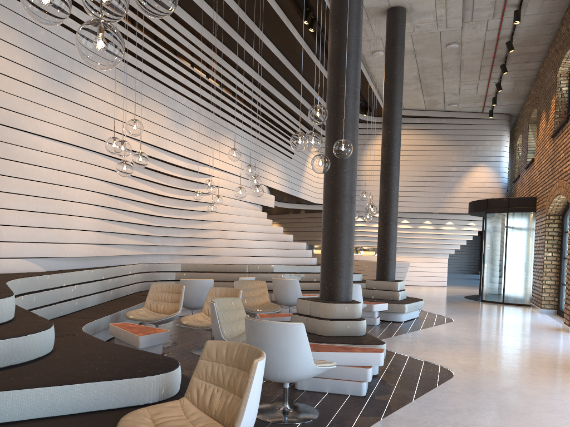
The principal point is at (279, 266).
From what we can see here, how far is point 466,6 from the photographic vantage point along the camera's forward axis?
9648 millimetres

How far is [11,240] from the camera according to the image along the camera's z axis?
5462 millimetres

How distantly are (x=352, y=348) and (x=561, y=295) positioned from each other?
8193mm

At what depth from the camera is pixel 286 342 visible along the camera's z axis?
3511 millimetres

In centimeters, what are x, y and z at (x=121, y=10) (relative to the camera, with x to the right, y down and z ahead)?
(-57, -93, 178)

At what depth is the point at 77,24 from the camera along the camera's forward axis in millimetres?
6259

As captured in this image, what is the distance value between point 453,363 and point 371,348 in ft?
5.28

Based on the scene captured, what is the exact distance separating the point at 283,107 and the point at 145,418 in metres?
12.4

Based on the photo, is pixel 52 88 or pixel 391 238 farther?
pixel 391 238

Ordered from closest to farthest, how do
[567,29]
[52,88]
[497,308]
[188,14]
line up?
1. [52,88]
2. [188,14]
3. [567,29]
4. [497,308]

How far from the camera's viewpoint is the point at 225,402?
102 inches

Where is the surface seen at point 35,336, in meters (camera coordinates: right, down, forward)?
(-1.47, 0.42, 2.97)

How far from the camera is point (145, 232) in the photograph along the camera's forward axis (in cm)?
881

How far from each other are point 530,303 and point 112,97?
35.6ft

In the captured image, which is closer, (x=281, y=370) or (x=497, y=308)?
(x=281, y=370)

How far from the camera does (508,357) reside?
244 inches

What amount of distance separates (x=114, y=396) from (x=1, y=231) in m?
3.58

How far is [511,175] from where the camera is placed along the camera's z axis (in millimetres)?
18336

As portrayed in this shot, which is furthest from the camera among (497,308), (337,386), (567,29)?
(497,308)

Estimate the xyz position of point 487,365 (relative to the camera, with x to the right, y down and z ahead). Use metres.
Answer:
(2.42, 1.15, 5.68)

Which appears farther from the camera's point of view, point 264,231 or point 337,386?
point 264,231

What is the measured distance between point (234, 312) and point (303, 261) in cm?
657

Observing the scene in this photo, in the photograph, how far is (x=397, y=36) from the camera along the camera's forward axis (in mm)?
9458
